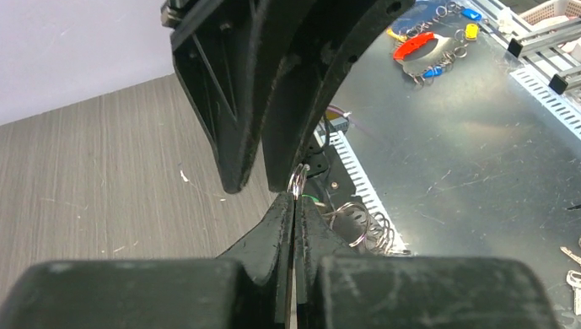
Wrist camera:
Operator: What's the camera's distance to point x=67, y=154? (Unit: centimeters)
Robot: 69cm
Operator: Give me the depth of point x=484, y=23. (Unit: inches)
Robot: 29in
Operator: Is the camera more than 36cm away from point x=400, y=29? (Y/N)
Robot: Y
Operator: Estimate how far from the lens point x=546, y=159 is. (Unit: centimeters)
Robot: 54cm
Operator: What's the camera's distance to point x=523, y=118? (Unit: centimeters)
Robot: 59cm
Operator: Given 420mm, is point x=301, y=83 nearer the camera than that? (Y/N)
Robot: Y
